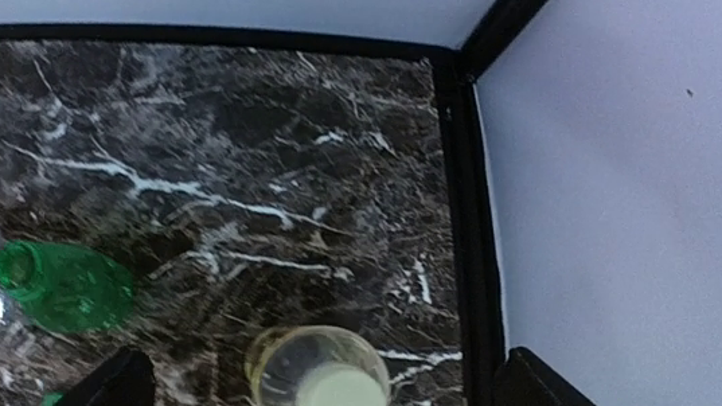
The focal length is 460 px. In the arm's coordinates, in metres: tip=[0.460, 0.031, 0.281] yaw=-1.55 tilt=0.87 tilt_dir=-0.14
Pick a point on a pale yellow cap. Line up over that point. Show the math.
Pale yellow cap: at (342, 403)
Spot straight below the gripper: (282, 354)
Error right in the image ≈ 0.018 m
Error up in the image ≈ -0.016 m
Image right, in the arm's axes = (cos(yaw), sin(yaw)) = (cos(-1.55), sin(-1.55)) = (0.021, -1.000)
Image up, in the arm's axes = (-sin(yaw), cos(yaw)) = (1.000, 0.021)
Move = error right * image right + error up * image up = 0.018 * (0.021, -1.000) + (-0.016) * (1.000, 0.021) = (-0.016, -0.018) m
Target = tip + move = (0.460, 0.031) + (-0.016, -0.018) = (0.444, 0.013) m
Length of the move = sqrt((-0.016)^2 + (-0.018)^2) = 0.024 m
Lined up before moving (within 0.02 m)? 0.024 >= 0.02, so no
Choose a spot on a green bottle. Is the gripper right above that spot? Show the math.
Green bottle: at (73, 289)
Spot straight below the gripper: (282, 354)
Error right in the image ≈ -0.117 m
Error up in the image ≈ 0.024 m
Image right, in the arm's axes = (cos(yaw), sin(yaw)) = (cos(-1.55), sin(-1.55)) = (0.021, -1.000)
Image up, in the arm's axes = (-sin(yaw), cos(yaw)) = (1.000, 0.021)
Move = error right * image right + error up * image up = -0.117 * (0.021, -1.000) + 0.024 * (1.000, 0.021) = (0.022, 0.118) m
Target = tip + move = (0.460, 0.031) + (0.022, 0.118) = (0.482, 0.149) m
Length of the move = sqrt(0.022^2 + 0.118^2) = 0.120 m
Lined up (within 0.02 m)? 0.120 >= 0.02, so no
